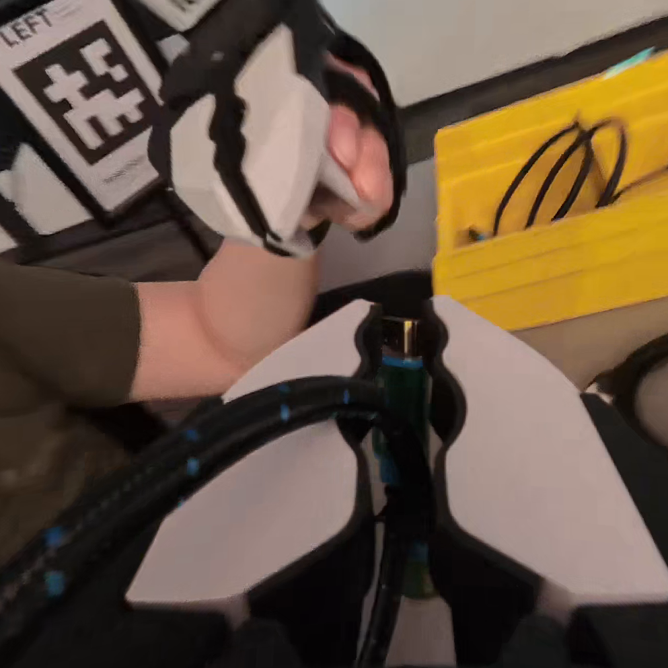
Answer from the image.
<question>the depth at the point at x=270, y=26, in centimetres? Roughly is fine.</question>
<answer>The point at x=270, y=26 lies at roughly 22 cm from the camera.</answer>
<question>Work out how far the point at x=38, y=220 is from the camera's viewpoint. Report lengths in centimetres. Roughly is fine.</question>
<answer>The range from the camera to the point at x=38, y=220 is 248 cm.</answer>
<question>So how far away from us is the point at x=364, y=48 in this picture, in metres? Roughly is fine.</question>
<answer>In this image, the depth of the point at x=364, y=48 is roughly 0.25 m.</answer>
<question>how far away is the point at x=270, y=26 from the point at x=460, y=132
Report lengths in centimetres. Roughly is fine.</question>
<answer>The real-world distance between the point at x=460, y=132 and the point at x=270, y=26 is approximately 36 cm.</answer>
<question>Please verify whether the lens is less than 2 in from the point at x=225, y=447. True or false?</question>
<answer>False.</answer>
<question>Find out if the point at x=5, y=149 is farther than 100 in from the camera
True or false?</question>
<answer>False.</answer>
